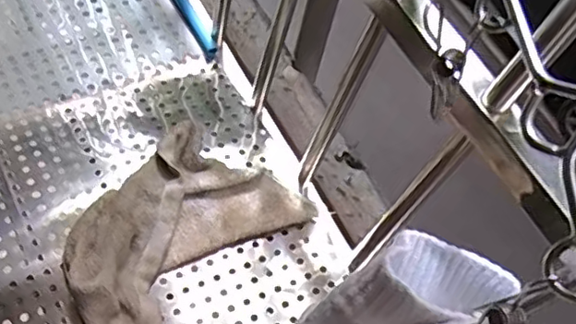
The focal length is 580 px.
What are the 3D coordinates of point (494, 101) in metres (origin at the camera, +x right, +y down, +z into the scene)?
(0.128, -0.037, 0.416)

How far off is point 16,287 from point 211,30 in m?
0.410

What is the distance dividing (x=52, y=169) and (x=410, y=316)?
476mm

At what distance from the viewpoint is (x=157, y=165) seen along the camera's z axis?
0.626 metres

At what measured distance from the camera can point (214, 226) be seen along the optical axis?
2.035 ft

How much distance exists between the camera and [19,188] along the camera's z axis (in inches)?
23.86

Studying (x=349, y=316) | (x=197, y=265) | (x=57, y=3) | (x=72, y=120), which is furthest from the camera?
(x=57, y=3)

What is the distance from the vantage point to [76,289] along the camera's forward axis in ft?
1.721

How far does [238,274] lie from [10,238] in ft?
0.805

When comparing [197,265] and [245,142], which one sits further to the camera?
[245,142]

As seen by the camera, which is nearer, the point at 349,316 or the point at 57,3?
the point at 349,316

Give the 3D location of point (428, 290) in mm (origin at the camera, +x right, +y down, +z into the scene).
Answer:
(70, 66, 312)

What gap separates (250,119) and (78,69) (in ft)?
0.745

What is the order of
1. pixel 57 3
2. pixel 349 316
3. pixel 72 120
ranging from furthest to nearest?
1. pixel 57 3
2. pixel 72 120
3. pixel 349 316

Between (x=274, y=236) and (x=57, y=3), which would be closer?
(x=274, y=236)

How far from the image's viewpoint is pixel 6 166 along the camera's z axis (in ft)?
2.024

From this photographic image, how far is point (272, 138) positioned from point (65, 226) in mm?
269

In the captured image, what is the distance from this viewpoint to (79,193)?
61.4cm

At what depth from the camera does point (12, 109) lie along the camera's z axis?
668 mm

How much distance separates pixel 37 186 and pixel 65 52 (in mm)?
207

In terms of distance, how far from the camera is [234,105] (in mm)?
733

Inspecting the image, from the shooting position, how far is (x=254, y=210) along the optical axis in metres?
0.641

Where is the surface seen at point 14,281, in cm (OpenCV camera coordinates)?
(-27.9, 12.0, 55.0)
